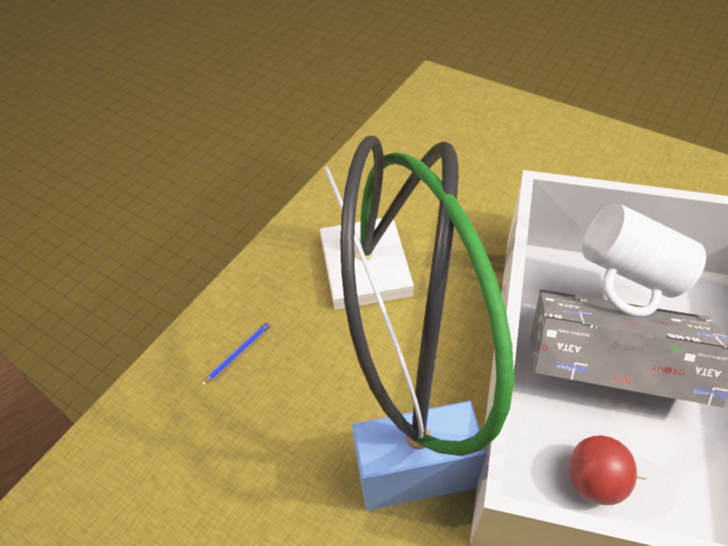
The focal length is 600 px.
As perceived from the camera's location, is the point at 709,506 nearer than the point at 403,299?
Yes

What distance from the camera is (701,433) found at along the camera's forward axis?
62.8 cm

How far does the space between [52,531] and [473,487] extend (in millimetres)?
423

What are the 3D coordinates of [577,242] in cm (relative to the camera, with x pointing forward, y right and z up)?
(77.0, 27.4, 3.9)

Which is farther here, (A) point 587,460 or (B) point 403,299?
(B) point 403,299

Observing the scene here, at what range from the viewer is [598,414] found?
646 mm

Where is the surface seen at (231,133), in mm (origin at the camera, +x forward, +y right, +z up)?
(2007, -443, 468)

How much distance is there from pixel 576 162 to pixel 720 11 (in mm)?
1992

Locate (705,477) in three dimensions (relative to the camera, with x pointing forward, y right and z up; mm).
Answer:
(600, 342, -205)

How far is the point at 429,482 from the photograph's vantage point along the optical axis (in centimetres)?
56.5

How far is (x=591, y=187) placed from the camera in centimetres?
69.5

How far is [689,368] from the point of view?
22.89 inches

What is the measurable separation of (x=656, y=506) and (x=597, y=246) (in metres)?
0.263

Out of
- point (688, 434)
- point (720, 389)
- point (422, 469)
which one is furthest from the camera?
point (688, 434)

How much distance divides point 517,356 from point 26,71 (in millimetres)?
2331

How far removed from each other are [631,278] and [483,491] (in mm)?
281

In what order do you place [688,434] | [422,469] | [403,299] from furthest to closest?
[403,299] > [688,434] > [422,469]

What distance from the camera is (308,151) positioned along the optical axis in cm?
193.4

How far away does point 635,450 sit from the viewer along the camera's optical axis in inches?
24.40

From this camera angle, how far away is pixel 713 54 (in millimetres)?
2165

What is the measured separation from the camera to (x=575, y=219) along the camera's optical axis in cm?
74.0

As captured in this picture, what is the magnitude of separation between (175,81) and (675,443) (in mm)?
2078
